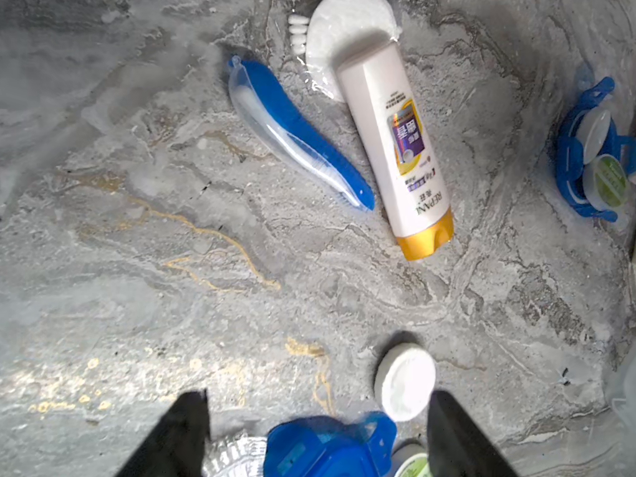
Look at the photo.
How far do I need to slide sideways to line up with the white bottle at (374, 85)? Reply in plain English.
About 3.0 cm right.
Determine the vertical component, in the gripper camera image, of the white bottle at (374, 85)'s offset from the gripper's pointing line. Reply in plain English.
3.1 cm up in the tool frame.
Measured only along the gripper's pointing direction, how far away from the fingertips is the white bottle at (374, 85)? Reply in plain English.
15.7 cm ahead.
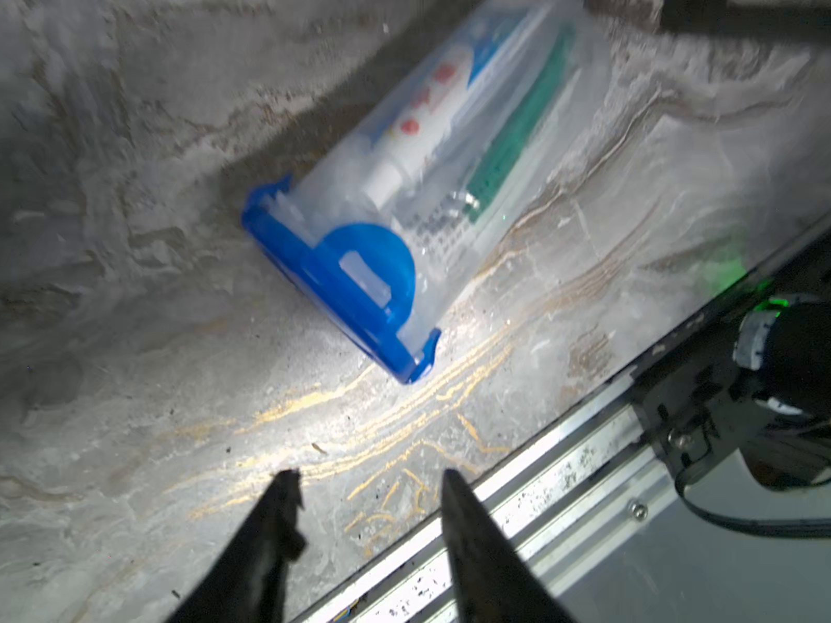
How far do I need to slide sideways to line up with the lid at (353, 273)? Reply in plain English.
About 0.5 cm left.
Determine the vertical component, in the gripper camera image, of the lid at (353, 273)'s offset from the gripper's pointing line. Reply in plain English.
4.4 cm up in the tool frame.
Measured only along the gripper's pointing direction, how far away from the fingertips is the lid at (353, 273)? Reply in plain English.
4.0 cm ahead.
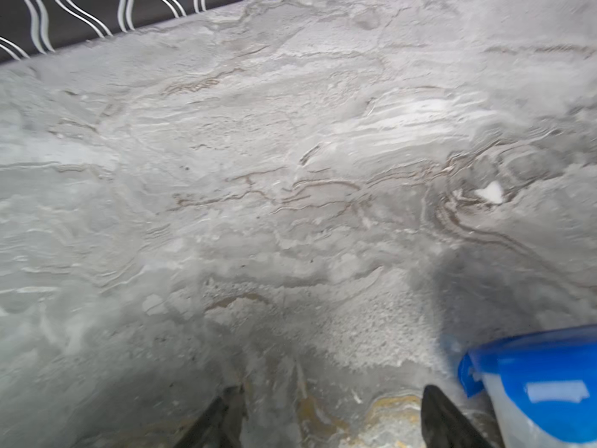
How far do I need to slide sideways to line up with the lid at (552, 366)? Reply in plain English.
About 7.6 cm right.
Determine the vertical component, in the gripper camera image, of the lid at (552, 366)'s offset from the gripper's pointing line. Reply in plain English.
0.8 cm up in the tool frame.
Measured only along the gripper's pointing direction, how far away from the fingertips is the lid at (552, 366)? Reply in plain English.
0.7 cm ahead.
